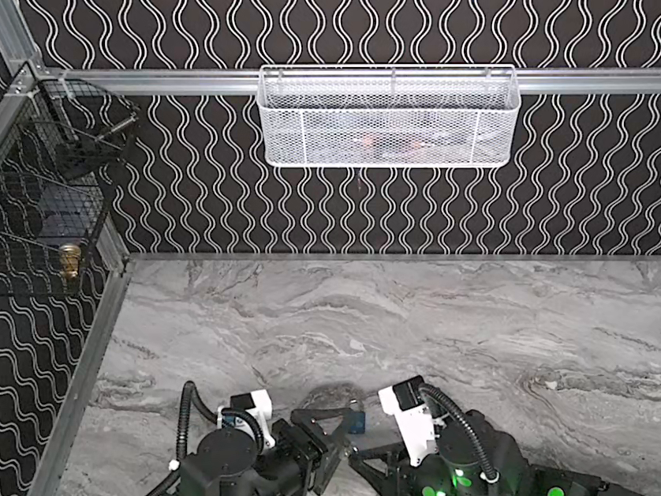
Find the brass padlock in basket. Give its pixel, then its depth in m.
(68, 253), 0.818 m
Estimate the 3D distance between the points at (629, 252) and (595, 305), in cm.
18.7
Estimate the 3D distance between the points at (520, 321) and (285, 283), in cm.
46.9
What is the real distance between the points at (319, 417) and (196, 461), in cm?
17.5
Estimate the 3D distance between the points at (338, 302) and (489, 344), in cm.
30.0
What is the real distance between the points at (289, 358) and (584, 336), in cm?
55.1
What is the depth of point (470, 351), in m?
1.080
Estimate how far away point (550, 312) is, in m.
1.141
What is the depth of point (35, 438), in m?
0.982
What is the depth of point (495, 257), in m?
1.264
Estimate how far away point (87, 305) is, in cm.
115.9
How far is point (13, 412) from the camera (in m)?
0.916
